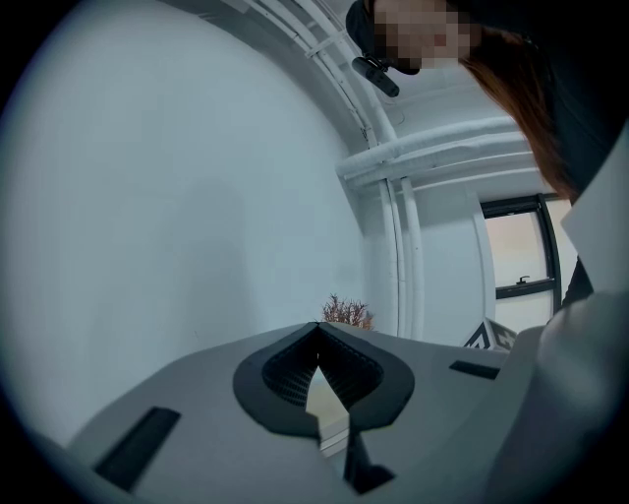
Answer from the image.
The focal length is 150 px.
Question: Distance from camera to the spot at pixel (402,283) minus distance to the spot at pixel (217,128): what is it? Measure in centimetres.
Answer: Roughly 56.8 cm.

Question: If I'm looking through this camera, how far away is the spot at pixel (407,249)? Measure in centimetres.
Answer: Roughly 108.9 cm from the viewpoint.

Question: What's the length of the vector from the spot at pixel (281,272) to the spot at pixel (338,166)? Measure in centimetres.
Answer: Straight line: 99.3 cm.

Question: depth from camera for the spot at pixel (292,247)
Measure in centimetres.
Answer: The depth is 69.0 cm.

